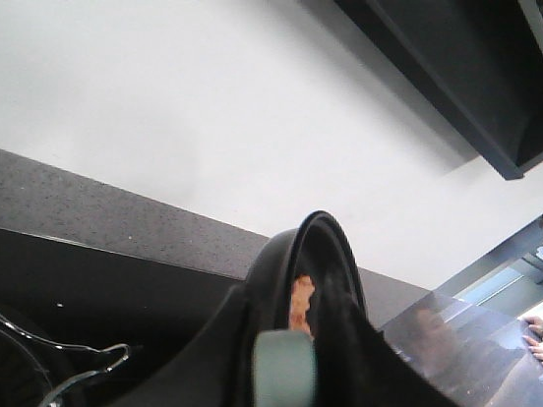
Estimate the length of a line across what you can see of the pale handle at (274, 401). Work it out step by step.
Actual size ≈ 1.1 cm
Edge pixels: (253, 401), (314, 401)
Size in the image = 314 - 253 = 61 px
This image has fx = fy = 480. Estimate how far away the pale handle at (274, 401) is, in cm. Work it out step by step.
Distance from the camera = focal length · actual size / size in the image = 480 · 1.1 / 61 = 8.7 cm
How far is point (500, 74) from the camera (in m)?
0.578
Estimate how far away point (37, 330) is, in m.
0.296
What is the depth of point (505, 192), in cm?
91.3
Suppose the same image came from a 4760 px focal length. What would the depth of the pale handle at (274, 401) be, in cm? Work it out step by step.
Distance from the camera = focal length · actual size / size in the image = 4760 · 1.1 / 61 = 85.8 cm
